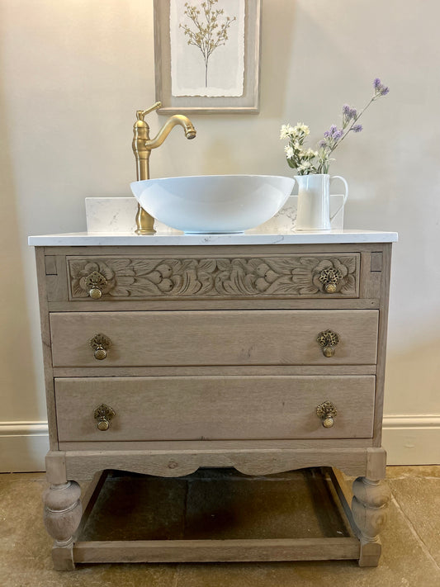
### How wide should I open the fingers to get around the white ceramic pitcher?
Probably around 0.12 meters.

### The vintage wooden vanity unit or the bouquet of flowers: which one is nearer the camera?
I'd say the vintage wooden vanity unit.

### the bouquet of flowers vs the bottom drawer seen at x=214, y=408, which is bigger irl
The bottom drawer, in real size.

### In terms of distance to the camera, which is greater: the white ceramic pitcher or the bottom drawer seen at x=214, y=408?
The more distant is the white ceramic pitcher.

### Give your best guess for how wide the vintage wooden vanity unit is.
It measures about 0.73 meters.

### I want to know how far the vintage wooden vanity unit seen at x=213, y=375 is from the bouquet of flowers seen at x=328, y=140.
About 0.69 meters apart.

